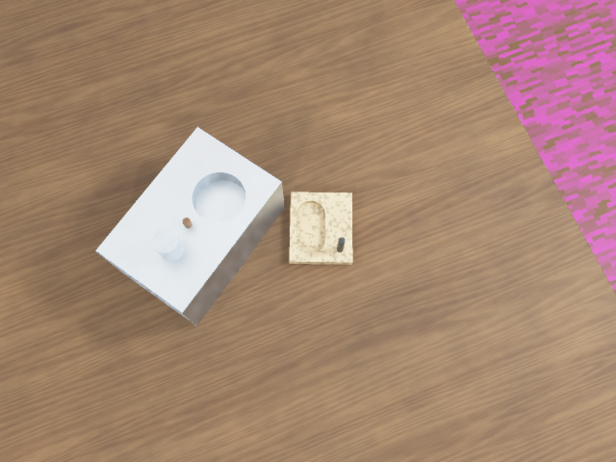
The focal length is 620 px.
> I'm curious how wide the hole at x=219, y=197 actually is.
About 2 inches.
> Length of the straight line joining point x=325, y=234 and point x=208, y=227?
About 5 inches.
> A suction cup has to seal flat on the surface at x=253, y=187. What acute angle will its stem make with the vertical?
About 0 degrees.
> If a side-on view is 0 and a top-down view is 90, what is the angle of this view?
About 73 degrees.
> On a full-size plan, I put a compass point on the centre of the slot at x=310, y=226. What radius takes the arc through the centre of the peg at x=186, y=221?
About 4 inches.
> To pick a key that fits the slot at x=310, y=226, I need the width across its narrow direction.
About 1 inch.
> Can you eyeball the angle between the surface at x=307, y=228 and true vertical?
About 90 degrees.
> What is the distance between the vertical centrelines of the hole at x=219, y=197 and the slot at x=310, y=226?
About 3 inches.
